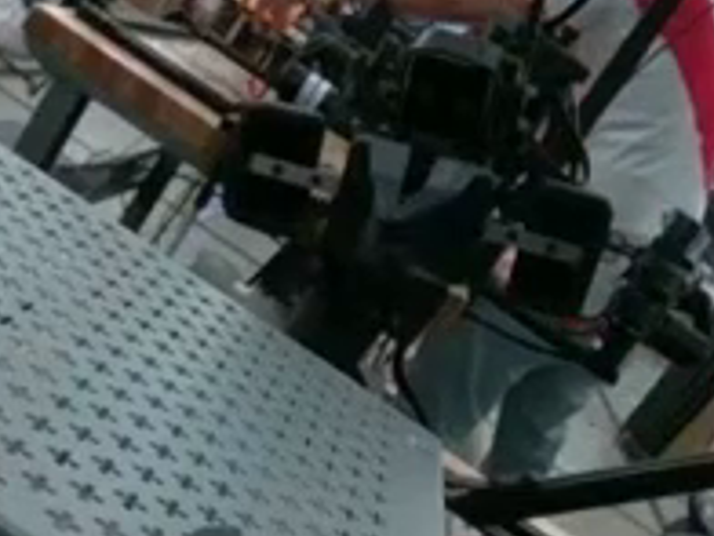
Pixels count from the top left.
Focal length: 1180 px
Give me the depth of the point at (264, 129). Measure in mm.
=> 625 mm
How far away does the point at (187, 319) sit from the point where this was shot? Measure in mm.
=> 384 mm
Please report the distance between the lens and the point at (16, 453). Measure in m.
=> 0.237 m
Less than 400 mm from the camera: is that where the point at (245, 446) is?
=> yes
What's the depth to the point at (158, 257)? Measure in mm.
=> 433 mm
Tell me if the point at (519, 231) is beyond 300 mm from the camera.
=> yes
